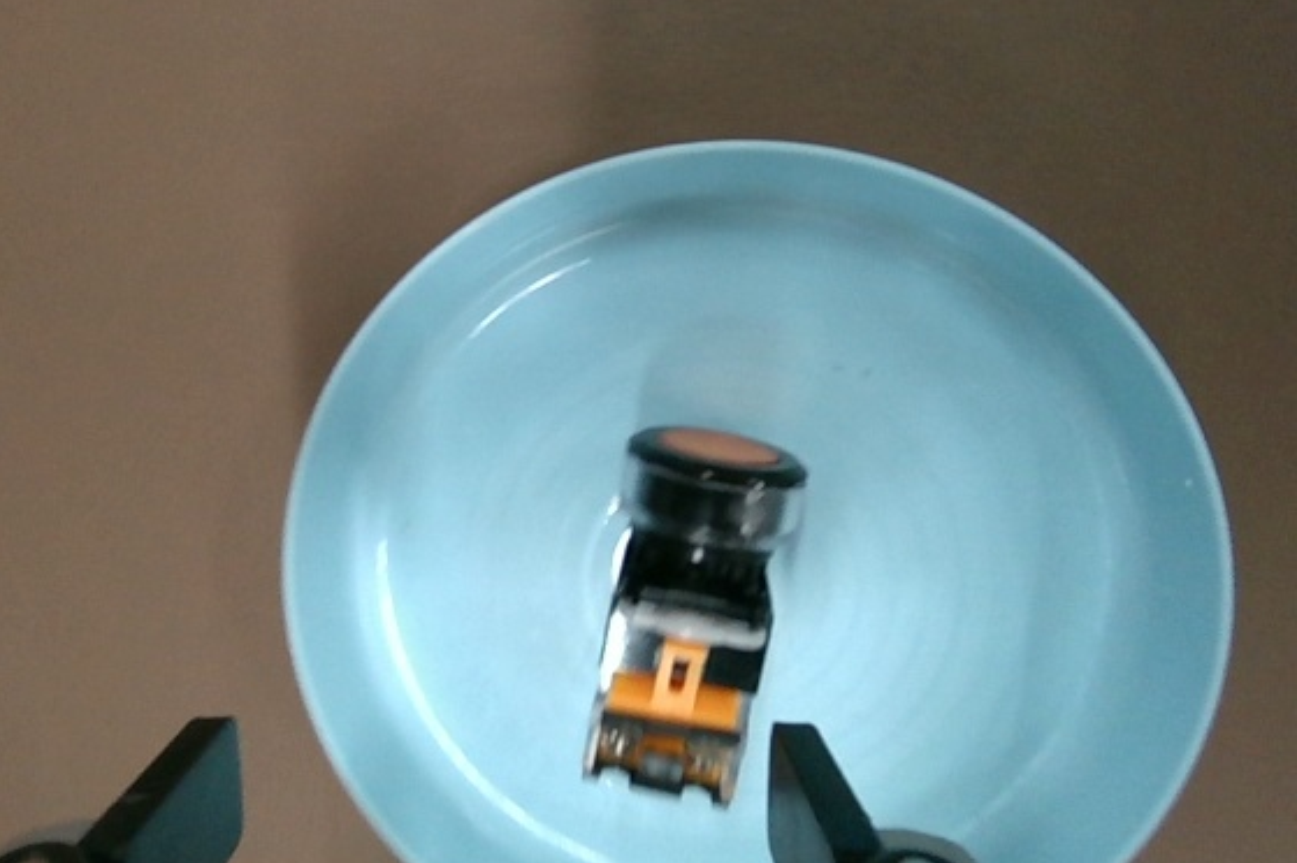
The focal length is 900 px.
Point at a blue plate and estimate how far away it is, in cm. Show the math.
Location: (1001, 585)
Opposite edges: (290, 644), (1207, 457)
Size in the image = sqrt((1207 - 290)^2 + (644 - 457)^2) = 936 px
Actual size: about 18.3 cm
Depth = focal length * actual size / size in the image = 900 * 18.3 / 936 = 17.6 cm
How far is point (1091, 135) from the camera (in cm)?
16.9
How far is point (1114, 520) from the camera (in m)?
0.174
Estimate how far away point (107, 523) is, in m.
0.221
